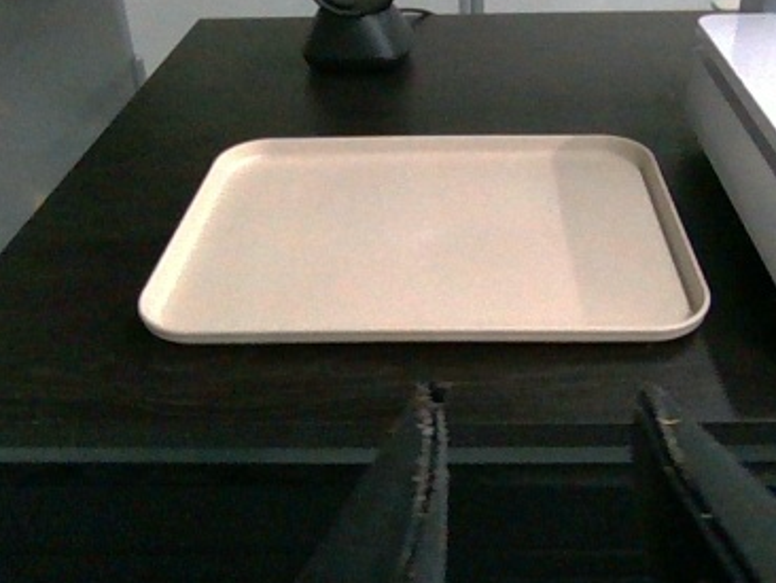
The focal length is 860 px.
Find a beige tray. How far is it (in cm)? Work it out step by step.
Position in the image: (454, 236)
Opposite edges: (172, 240), (685, 237)
Span in pixels = √((685 - 172)² + (240 - 237)²) = 513 px
True span ≈ 30.1 cm
Depth = focal length × true span / span in pixels = 860 × 30.1 / 513 = 50.5 cm
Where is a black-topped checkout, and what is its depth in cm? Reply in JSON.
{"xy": [115, 490], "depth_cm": 40.9}
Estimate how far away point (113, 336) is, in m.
0.447
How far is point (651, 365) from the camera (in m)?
0.412
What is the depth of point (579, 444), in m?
0.383
